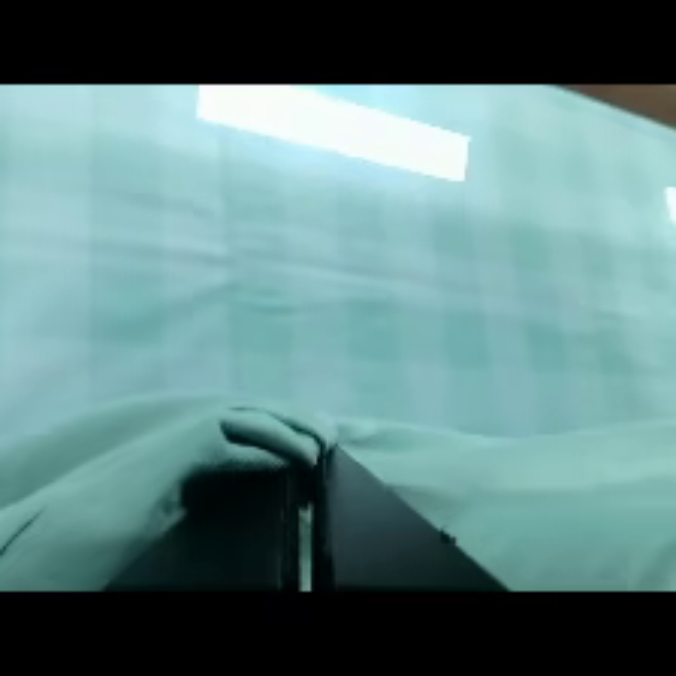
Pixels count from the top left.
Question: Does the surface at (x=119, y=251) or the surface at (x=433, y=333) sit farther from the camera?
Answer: surface at (x=433, y=333)

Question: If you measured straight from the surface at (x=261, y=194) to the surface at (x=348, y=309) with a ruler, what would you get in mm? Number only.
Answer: 88

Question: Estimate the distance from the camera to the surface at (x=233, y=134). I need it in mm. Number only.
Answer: 441

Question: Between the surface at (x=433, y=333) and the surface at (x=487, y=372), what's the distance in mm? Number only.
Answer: 51

